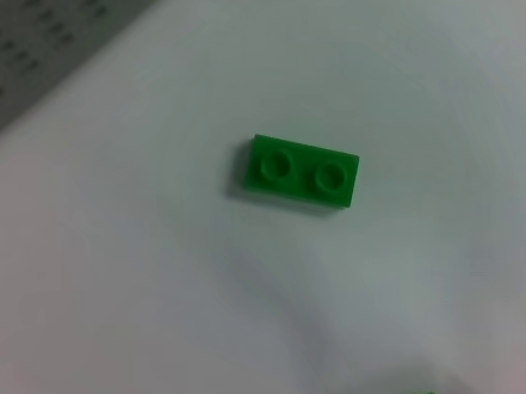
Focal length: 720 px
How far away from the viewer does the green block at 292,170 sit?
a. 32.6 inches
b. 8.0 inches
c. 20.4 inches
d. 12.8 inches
b.
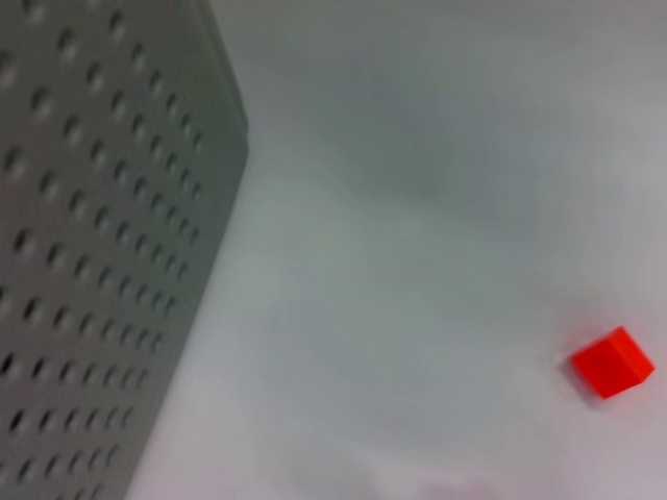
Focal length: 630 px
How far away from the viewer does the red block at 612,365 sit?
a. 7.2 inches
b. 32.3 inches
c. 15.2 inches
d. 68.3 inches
a.
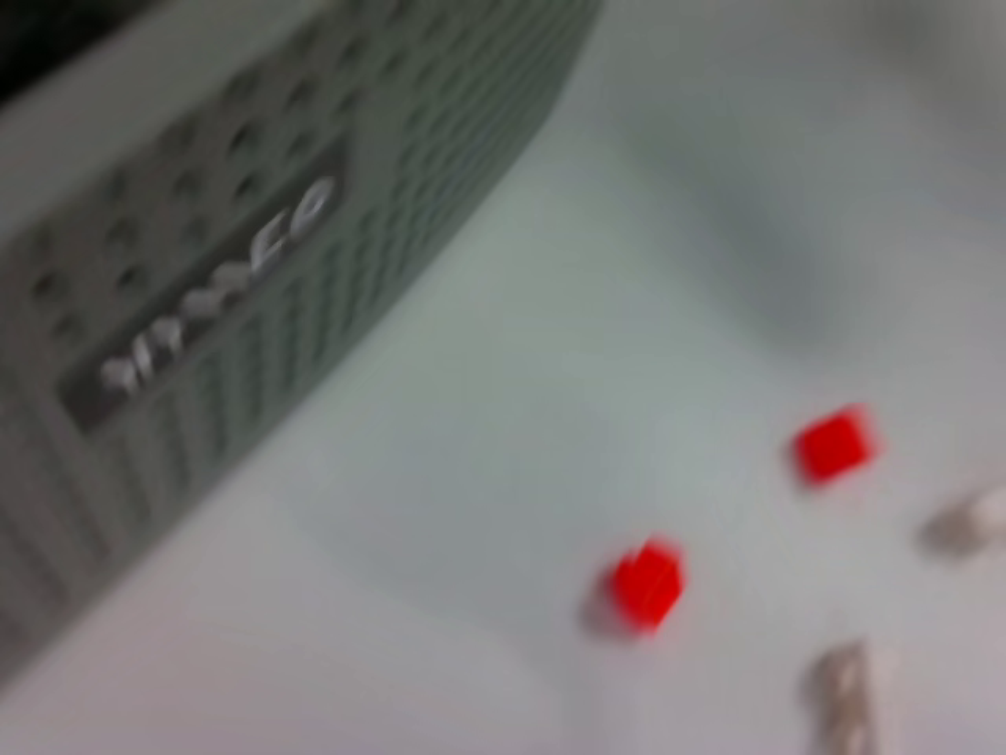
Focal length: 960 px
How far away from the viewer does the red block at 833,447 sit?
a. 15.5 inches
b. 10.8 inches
b.
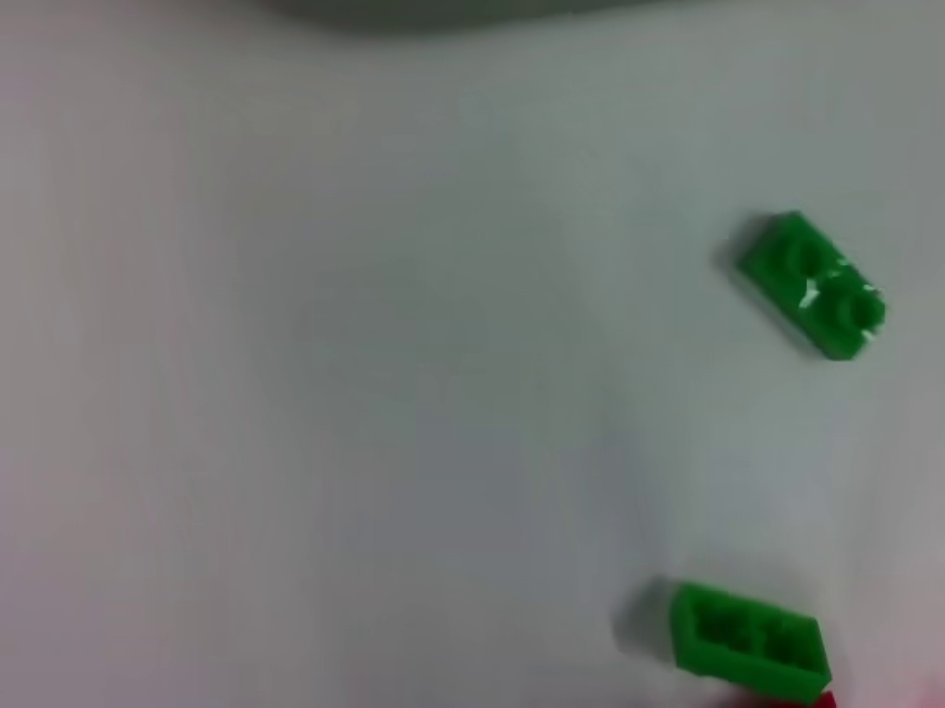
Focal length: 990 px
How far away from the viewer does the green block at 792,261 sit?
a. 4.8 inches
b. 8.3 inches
b.
